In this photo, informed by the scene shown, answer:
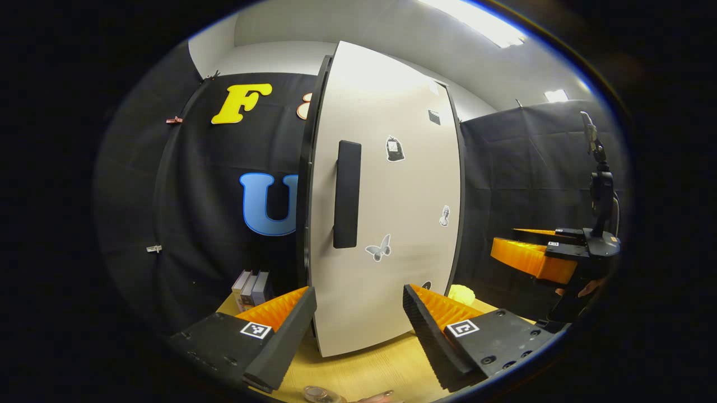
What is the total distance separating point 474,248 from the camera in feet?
3.388

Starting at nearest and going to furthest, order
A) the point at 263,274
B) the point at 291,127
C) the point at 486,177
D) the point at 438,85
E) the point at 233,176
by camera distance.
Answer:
the point at 438,85, the point at 263,274, the point at 233,176, the point at 291,127, the point at 486,177

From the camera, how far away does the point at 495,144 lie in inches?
37.10

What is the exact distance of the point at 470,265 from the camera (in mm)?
1034

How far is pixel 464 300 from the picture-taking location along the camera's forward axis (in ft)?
1.868

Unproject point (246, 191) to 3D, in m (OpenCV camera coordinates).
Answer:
(-0.485, -0.061, 0.671)

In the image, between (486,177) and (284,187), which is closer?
(284,187)

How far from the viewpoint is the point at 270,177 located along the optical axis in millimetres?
715

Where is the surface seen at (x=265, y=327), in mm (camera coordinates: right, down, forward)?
(-53, 80, 68)

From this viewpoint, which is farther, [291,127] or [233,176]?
[291,127]

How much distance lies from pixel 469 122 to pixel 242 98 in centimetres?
162.3

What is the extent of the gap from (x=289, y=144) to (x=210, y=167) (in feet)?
1.347

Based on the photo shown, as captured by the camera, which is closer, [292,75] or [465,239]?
[292,75]

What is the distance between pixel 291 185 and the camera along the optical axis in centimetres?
74.5

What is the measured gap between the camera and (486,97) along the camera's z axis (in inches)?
61.92

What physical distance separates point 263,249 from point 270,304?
2.296 ft

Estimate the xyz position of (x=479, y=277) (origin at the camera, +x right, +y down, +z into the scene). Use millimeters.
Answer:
(870, 601, 962)

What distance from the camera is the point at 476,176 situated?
107.5 cm

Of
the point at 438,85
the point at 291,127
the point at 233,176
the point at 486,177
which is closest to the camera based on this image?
the point at 438,85

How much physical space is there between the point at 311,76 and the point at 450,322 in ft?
4.202

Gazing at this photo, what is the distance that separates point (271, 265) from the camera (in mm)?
696

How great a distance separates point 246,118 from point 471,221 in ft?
5.068

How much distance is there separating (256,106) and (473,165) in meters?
1.469
